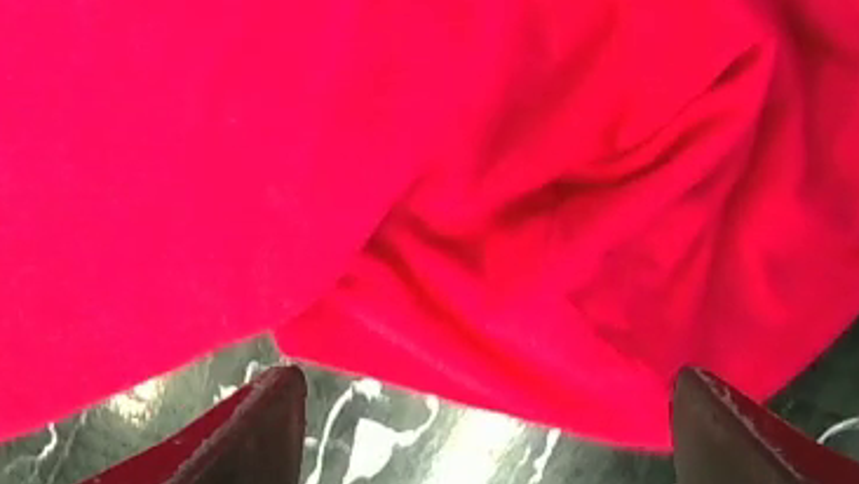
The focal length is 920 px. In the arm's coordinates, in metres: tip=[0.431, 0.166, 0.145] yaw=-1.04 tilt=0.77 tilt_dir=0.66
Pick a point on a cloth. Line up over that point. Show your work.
Cloth: at (174, 24)
Where the gripper would land: (539, 296)
Error right in the picture ≈ -0.104 m
Error up in the picture ≈ 0.078 m
Picture right, in the arm's axes = (cos(yaw), sin(yaw)) = (cos(-1.04), sin(-1.04)) = (0.506, -0.862)
Picture up, in the arm's axes = (-sin(yaw), cos(yaw)) = (0.862, 0.506)
Move = error right · picture right + error up · picture up = -0.104 · (0.506, -0.862) + 0.078 · (0.862, 0.506) = (0.015, 0.129) m
Goal = tip + move = (0.431, 0.166) + (0.015, 0.129) = (0.446, 0.295) m
Distance to move = √(0.015² + 0.129²) = 0.130 m
Lined up before the move (within 0.02 m)? 0.130 ≥ 0.02, so no
